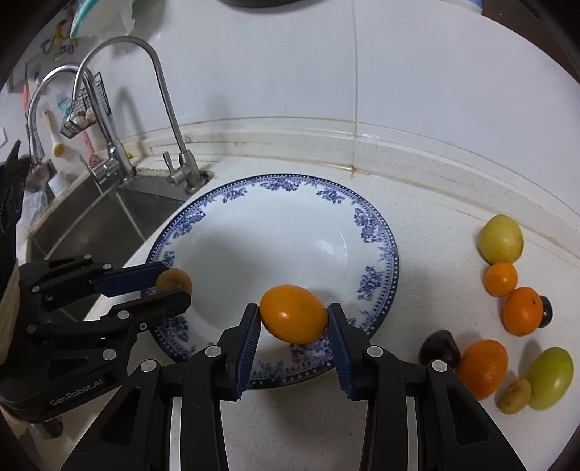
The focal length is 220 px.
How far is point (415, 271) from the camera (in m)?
0.162
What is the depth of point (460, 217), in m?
0.201
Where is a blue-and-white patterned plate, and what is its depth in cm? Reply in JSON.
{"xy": [377, 235], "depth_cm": 17.5}
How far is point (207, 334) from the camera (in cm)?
13.5
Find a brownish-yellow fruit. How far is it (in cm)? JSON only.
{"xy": [173, 280], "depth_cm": 13.2}
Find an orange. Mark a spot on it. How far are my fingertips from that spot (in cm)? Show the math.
Where the fingertips would meet: pixel (295, 310), depth ≈ 12.9 cm
Orange: pixel (294, 314), depth ≈ 10.5 cm
Forward = object depth − fingertip depth = 10.5 − 12.9 = -2.4 cm
Right of the fingertips ≈ 0.0 cm
Down from the fingertips ≈ -0.5 cm
Straight-line distance = √(forward² + right² + down²) = √((-2.4)² + 0.0² + (-0.5)²) = 2.5 cm
